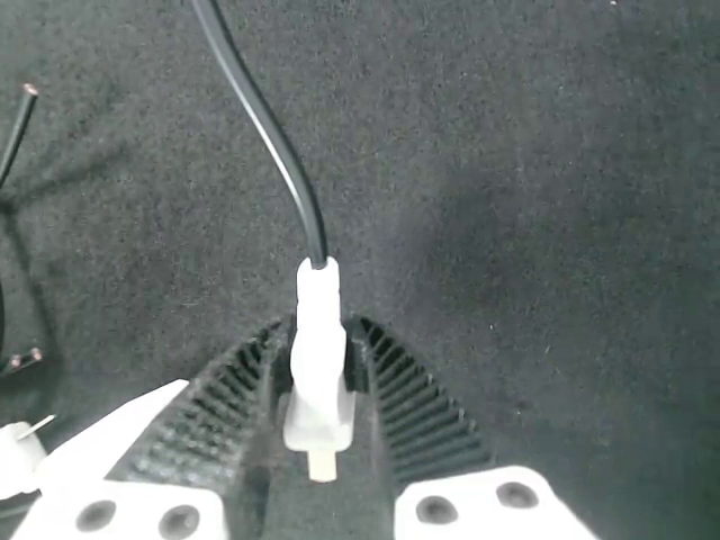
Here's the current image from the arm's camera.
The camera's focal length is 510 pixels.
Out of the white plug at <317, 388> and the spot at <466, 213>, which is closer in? The white plug at <317, 388>.
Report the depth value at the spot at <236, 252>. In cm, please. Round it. 18cm.
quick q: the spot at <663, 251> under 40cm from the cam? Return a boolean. True
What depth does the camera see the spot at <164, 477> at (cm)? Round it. 8cm.
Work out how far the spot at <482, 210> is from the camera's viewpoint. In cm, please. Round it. 17cm.
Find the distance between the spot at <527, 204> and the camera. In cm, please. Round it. 17cm.
